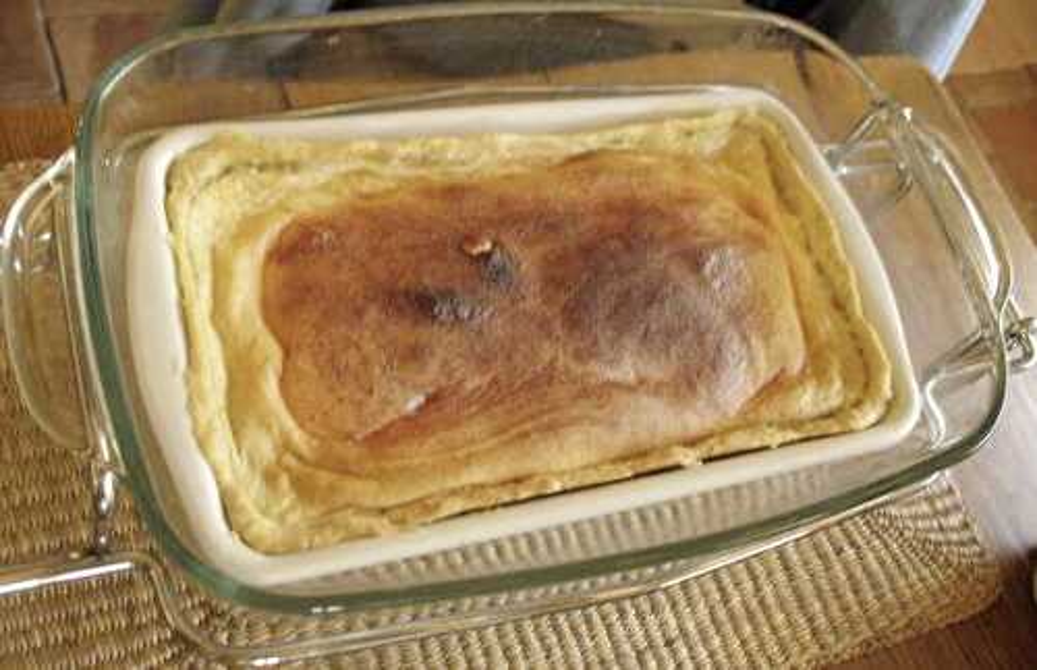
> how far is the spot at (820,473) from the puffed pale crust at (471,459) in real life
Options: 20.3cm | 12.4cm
12.4cm
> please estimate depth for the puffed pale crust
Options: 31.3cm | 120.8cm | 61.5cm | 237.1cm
61.5cm
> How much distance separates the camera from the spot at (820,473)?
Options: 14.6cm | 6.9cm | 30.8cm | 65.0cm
65.0cm
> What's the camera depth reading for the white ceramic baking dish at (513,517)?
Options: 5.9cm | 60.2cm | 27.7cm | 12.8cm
60.2cm
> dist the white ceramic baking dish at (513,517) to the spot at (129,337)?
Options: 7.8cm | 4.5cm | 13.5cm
13.5cm
